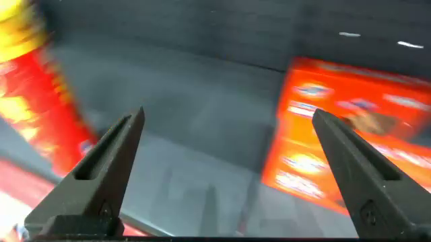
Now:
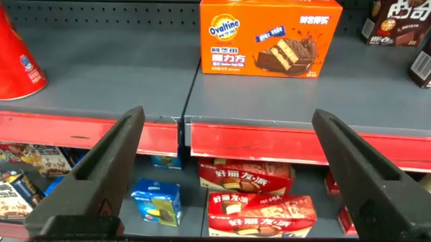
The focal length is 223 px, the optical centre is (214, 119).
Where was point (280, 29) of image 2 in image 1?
hidden
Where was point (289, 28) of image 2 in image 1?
hidden
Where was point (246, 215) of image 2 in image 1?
out of view
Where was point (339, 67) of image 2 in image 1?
out of view
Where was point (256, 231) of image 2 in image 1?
out of view
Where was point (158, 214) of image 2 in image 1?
out of view
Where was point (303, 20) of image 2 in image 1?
hidden
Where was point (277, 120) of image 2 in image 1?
out of view
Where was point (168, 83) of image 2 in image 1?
[225, 199]
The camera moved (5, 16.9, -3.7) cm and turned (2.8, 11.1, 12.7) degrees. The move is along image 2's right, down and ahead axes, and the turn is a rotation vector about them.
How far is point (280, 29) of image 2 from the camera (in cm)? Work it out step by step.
Match in image 1: hidden, so can't triangulate
Depth by eye ≈ 27.4 cm
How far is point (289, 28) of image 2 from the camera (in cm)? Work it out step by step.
Match in image 1: hidden, so can't triangulate
Depth by eye ≈ 27.2 cm
